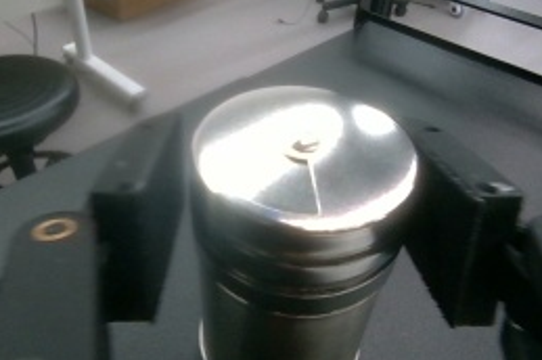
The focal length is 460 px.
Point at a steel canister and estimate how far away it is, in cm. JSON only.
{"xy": [304, 158], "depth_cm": 6.9}
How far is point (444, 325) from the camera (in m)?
0.137
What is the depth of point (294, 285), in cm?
6.6
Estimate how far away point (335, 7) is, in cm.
227.2
